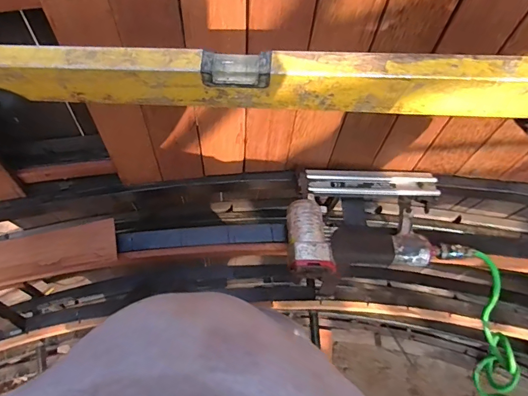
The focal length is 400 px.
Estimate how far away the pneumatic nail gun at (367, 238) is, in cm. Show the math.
Edge pixels: (289, 248), (472, 249)
Actual span ≈ 26.7 cm
Apparent span = √((472 - 289)² + (249 - 248)²) = 183 px
Distance from the camera = focal length · actual span / apparent span = 400 · 26.7 / 183 = 58.4 cm
